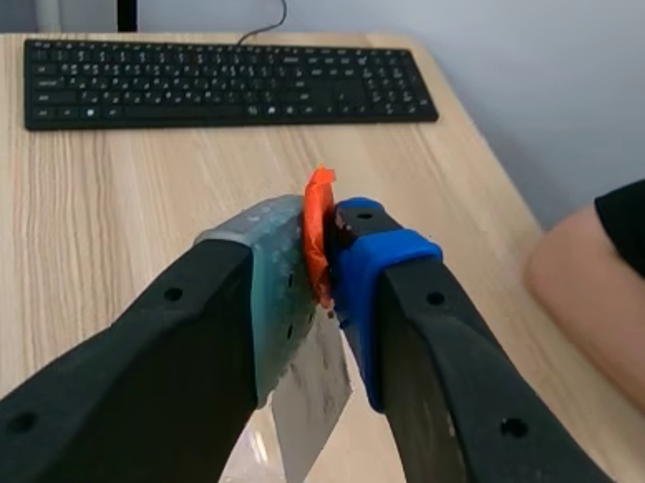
Query: Actual length of the black keyboard, please. Report lengths in centimeters.
Result: 41.0 cm.
